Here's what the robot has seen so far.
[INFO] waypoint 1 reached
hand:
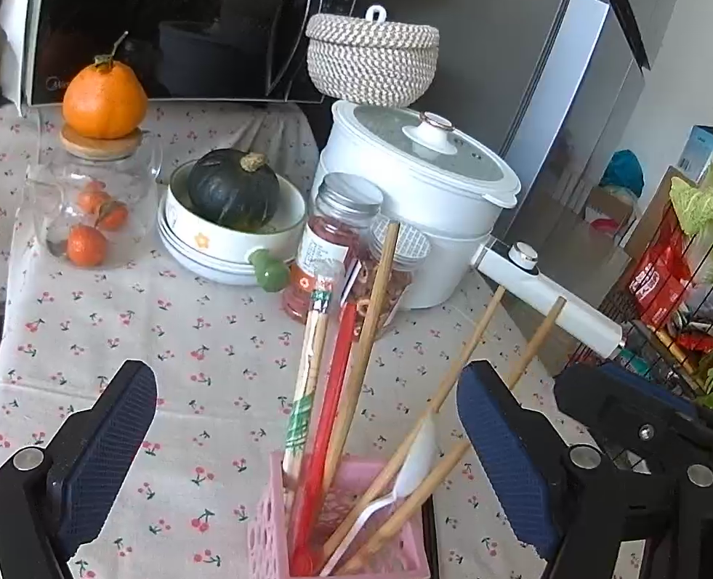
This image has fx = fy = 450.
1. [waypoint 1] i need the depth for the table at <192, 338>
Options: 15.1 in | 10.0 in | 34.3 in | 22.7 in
15.1 in
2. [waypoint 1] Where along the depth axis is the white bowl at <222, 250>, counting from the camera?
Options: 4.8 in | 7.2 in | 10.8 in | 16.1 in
16.1 in
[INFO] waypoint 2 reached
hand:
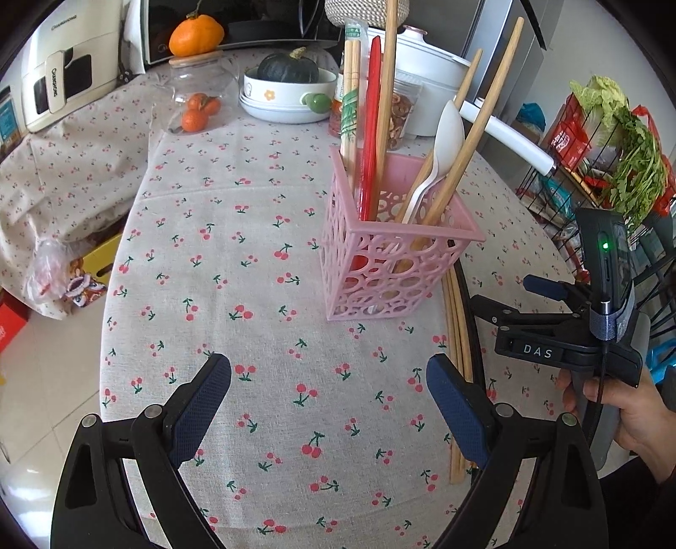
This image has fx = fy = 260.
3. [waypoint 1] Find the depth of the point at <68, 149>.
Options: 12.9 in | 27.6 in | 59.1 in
12.9 in
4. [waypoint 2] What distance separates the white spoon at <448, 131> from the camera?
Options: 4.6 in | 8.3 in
4.6 in
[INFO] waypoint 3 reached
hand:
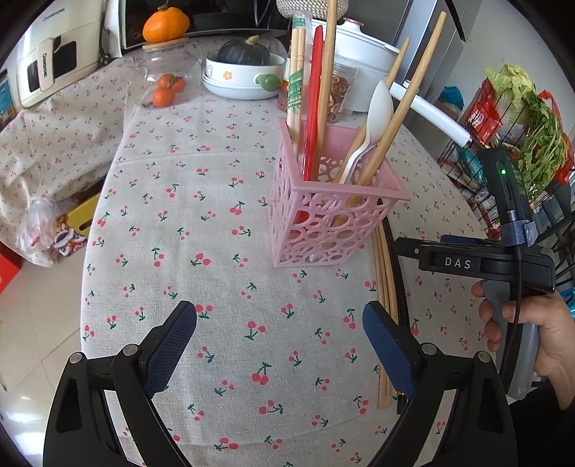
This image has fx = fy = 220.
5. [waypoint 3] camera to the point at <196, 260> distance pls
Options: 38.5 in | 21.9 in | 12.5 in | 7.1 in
7.1 in
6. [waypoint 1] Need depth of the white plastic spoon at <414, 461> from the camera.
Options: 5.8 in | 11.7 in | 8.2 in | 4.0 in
8.2 in
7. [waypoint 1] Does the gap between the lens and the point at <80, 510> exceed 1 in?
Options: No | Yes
Yes
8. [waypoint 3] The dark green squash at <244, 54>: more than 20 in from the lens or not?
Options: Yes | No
No
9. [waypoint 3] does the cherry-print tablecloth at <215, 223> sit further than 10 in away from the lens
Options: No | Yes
No
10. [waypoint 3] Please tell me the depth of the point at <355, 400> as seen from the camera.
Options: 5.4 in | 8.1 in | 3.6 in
5.4 in
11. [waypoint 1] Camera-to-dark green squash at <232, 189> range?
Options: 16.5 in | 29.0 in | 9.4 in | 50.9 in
16.5 in
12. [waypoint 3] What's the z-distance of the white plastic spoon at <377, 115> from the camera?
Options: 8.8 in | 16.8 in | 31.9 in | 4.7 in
4.7 in
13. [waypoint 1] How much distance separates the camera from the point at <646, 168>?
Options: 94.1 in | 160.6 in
94.1 in
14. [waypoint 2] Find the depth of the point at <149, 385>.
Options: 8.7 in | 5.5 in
5.5 in
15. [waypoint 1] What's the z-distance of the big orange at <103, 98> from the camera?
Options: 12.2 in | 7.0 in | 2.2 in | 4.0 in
12.2 in
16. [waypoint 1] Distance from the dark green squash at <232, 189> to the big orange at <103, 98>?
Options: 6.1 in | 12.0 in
6.1 in
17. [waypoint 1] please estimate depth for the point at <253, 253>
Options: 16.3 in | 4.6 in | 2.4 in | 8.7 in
16.3 in
